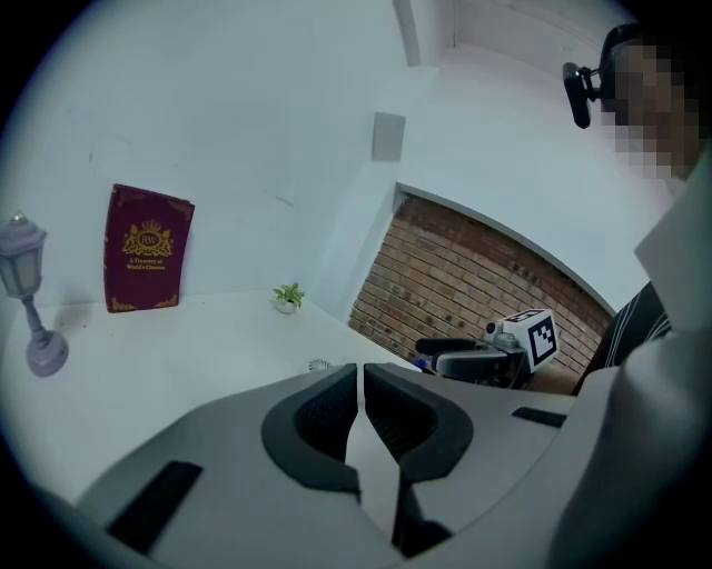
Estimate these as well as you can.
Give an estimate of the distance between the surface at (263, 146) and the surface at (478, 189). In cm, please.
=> Approx. 85.4 cm.
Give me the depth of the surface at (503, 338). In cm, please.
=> Approx. 18.6 cm.
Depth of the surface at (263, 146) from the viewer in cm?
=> Approx. 31.0 cm.
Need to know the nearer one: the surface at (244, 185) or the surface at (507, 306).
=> The surface at (244, 185).
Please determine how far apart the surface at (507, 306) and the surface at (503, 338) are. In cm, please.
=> Approx. 79.1 cm.
